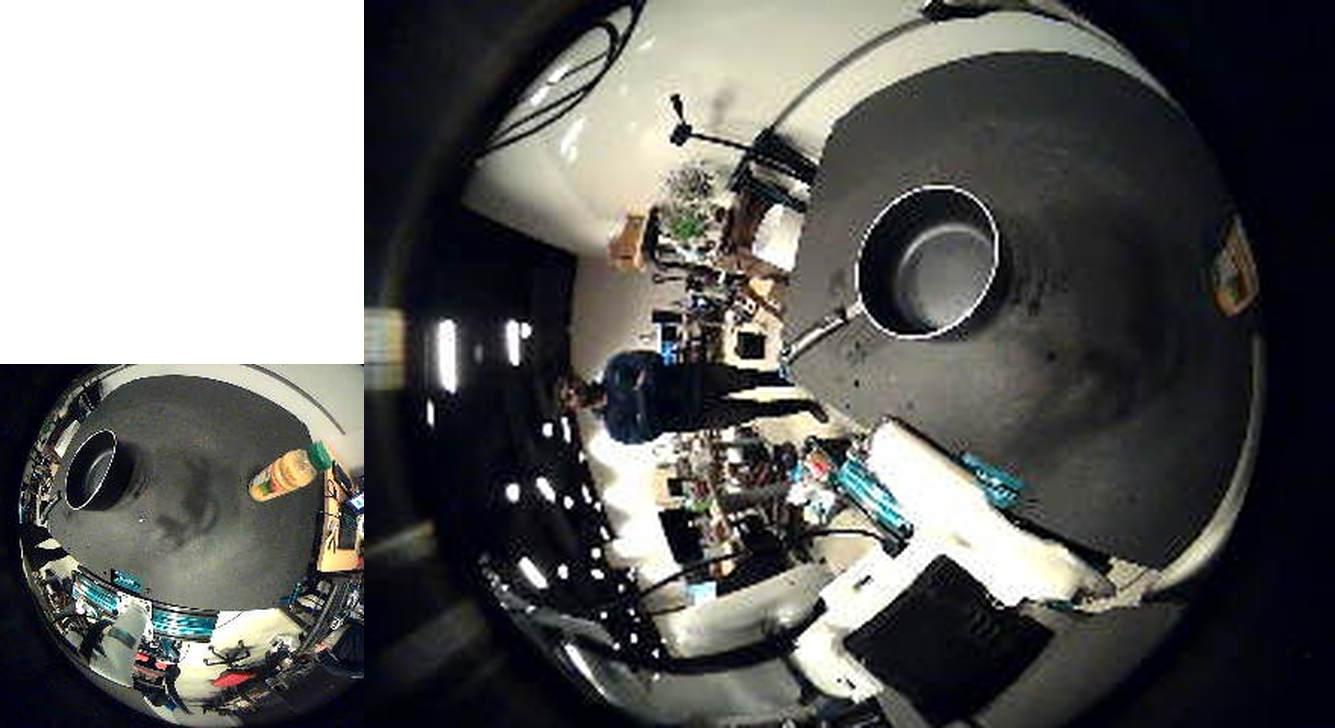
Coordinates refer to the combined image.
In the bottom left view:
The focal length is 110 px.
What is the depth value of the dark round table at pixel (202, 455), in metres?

0.241 metres

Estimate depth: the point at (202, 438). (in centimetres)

23.3 centimetres

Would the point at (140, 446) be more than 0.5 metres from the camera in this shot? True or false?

False

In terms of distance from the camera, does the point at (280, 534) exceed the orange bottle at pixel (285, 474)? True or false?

True

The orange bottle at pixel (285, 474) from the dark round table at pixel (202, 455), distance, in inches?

8.8 inches

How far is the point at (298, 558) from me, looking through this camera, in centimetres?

24.2 centimetres

